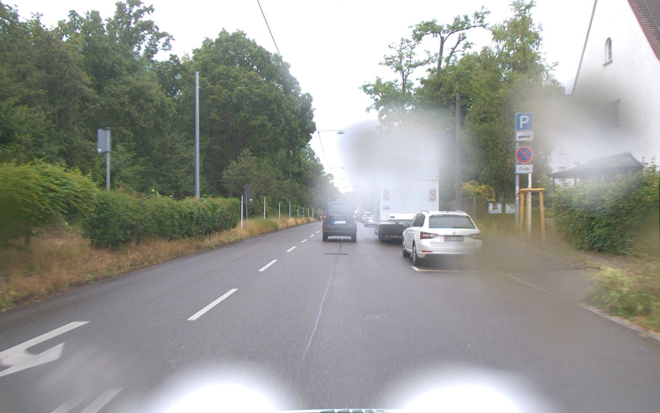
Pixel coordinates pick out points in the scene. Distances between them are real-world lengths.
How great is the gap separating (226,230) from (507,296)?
1824 cm

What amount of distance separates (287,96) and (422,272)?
1730 inches

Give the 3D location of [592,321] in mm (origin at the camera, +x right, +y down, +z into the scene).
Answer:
(3522, 1545, 7592)

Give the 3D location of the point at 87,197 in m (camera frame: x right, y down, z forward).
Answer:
(-5.33, -0.11, 11.91)

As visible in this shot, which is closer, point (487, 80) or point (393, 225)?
point (393, 225)

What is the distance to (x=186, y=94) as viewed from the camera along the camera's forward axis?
5630 centimetres

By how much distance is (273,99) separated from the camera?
51.0m

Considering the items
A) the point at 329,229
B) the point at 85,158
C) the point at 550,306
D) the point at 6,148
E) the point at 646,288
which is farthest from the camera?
the point at 85,158

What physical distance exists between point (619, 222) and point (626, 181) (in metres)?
1.38

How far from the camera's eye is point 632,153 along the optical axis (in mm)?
27251

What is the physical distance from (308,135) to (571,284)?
1915 inches

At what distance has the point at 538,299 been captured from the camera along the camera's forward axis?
9.40 m

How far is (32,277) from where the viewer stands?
10.1 metres

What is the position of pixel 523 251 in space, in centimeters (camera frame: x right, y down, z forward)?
(463, 112, 1368)

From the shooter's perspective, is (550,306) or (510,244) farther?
(510,244)

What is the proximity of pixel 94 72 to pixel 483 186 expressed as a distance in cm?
3029

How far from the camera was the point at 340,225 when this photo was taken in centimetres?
2525

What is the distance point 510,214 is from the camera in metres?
36.5

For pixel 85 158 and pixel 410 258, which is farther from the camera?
pixel 85 158

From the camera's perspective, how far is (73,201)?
11.2m

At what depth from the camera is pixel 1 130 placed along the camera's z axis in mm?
18756

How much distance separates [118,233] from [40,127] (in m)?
10.9

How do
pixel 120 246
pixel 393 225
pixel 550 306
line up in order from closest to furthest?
pixel 550 306 < pixel 120 246 < pixel 393 225
